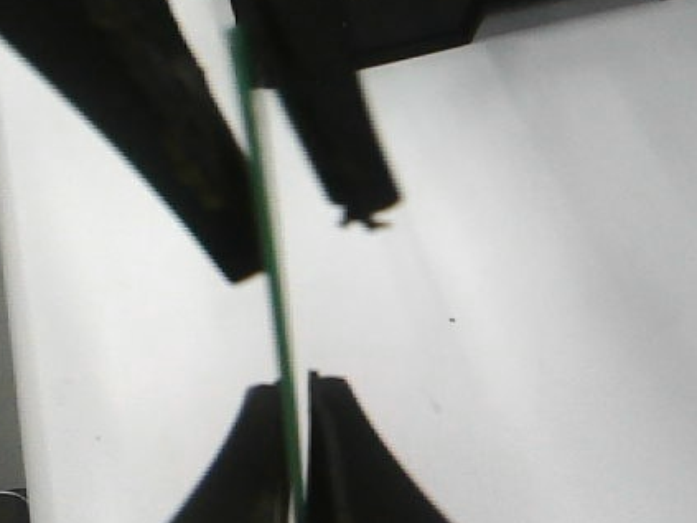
### Looking at this photo, what's the depth of the point at (307, 208) (m)? Digits only.
0.297

### I need the actual distance from the point at (307, 208) to the point at (430, 53), not the on-screen one. Use m. Digits only.
0.092

### Which sits further from the lens, the point at (107, 507) or the point at (282, 273)?
point at (282, 273)

### How far does the point at (651, 383) lie from the point of view of this shot (m)? Digits only.
0.271

### How far off is the point at (490, 449) from whoever took this picture (m)? Digits only.
0.257

### I'd like the distance from the camera to the point at (358, 149). Use m. Digits only.
0.085

### how about the point at (430, 53), is it farther than 0.2 meters from the camera
Answer yes or no.
yes

